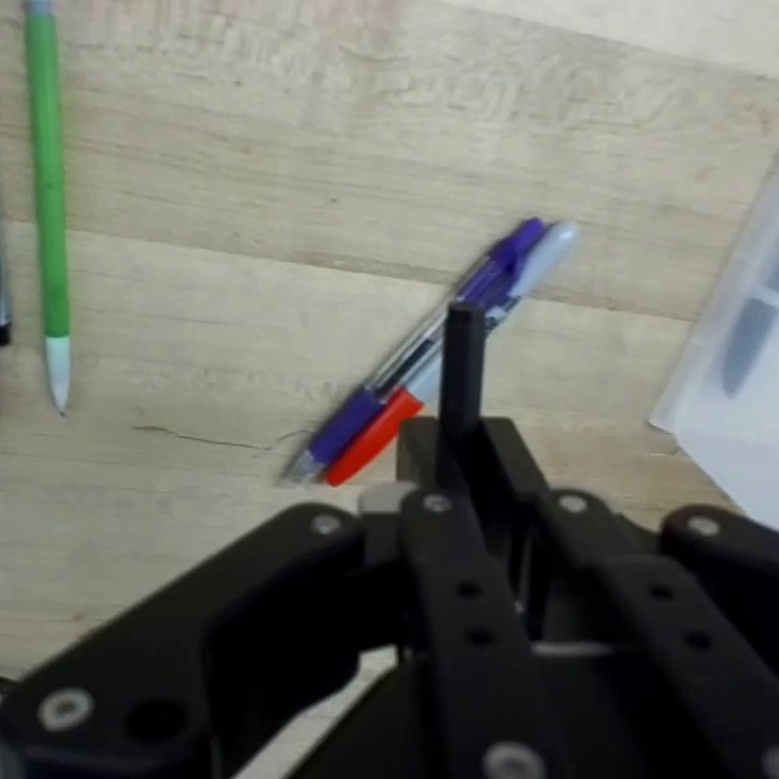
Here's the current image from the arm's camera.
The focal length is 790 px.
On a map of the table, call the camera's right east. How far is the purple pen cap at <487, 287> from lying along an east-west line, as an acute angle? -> 51°.
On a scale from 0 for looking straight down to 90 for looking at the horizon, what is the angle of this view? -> 30°.
